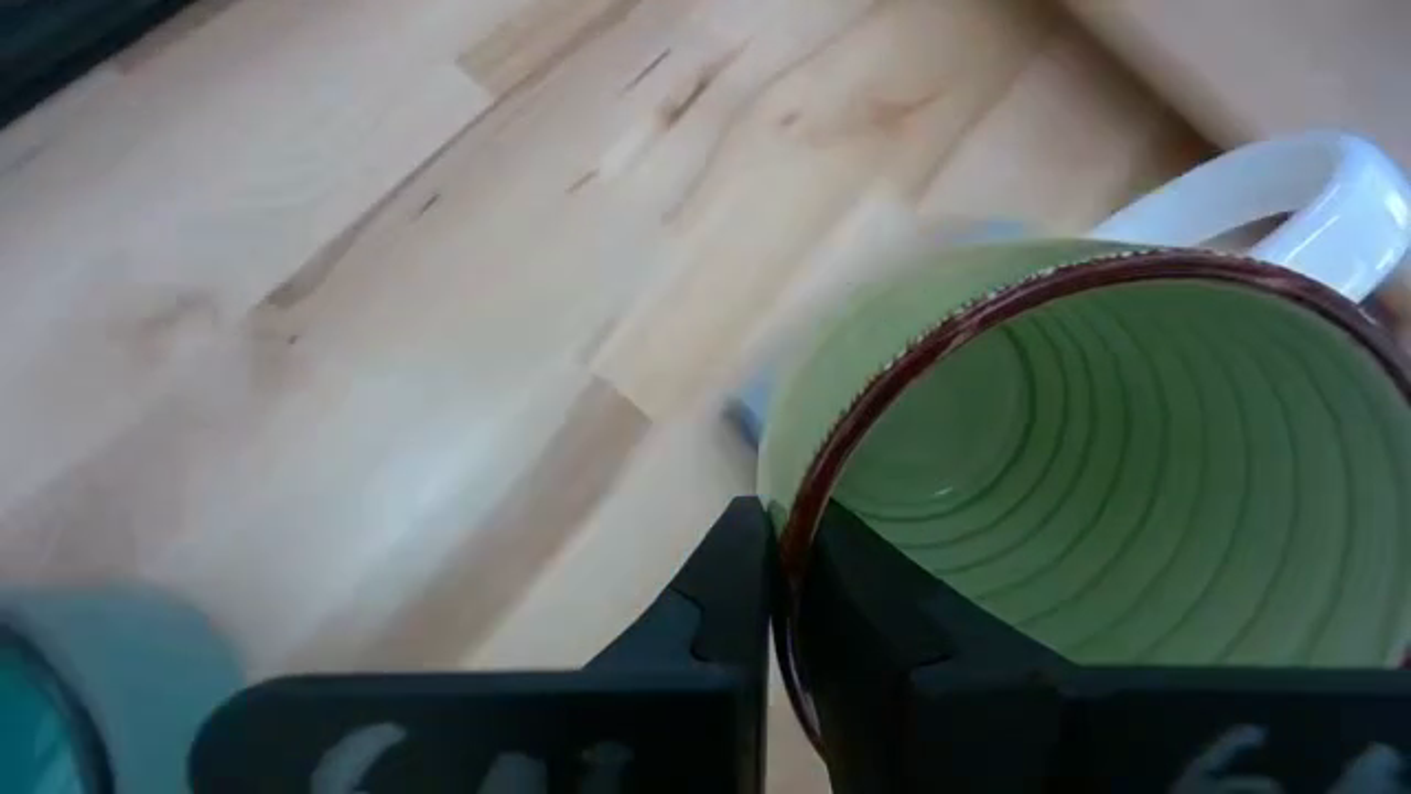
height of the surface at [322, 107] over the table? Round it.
It's 0 cm up.
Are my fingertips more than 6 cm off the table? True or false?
True.
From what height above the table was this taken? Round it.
The camera is at 26 cm.
